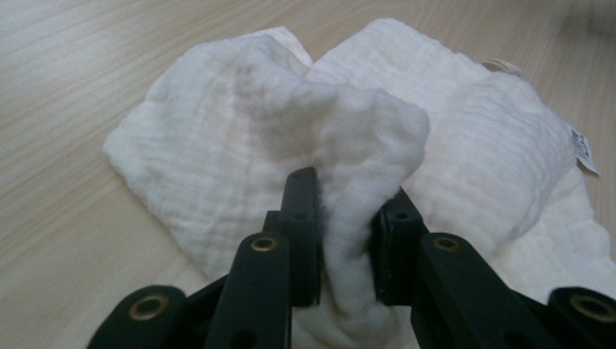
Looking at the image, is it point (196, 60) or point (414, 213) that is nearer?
point (414, 213)

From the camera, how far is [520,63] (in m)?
0.206

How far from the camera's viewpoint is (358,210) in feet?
0.272

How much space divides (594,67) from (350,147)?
240 millimetres

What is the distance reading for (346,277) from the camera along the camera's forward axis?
3.33 inches

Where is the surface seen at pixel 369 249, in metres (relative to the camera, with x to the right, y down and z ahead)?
(0.017, 0.021, 0.087)

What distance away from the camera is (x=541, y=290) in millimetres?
102

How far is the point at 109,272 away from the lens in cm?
10.6

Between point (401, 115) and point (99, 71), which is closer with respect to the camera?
point (401, 115)

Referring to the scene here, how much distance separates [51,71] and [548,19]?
0.332 m

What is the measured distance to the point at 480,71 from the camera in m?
0.131

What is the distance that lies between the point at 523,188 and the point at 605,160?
125mm

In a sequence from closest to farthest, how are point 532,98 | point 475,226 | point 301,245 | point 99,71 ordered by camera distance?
point 301,245
point 475,226
point 532,98
point 99,71

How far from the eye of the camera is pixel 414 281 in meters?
0.074

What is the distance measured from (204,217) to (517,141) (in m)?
0.101

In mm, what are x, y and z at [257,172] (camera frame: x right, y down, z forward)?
(-15, -1, 100)

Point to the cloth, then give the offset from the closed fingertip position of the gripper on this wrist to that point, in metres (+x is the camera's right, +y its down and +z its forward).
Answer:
(305,138), offset (-0.011, -0.017, -0.017)

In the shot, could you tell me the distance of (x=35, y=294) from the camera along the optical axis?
10.0 centimetres
